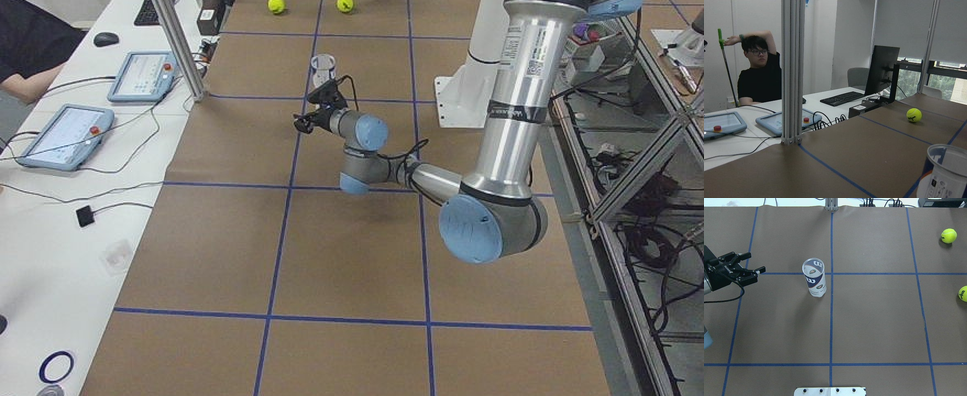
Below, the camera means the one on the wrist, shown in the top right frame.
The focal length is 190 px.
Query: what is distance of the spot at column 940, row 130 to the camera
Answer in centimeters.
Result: 84.9 centimeters or so.
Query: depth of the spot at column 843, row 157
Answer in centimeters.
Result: The depth is 60.2 centimeters.
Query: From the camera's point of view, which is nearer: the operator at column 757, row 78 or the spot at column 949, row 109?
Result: The spot at column 949, row 109 is in front.
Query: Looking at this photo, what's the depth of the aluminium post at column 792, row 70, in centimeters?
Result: Its depth is about 57.0 centimeters.
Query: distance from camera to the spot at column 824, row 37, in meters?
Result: 2.502 meters.
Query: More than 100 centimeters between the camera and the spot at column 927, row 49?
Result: yes
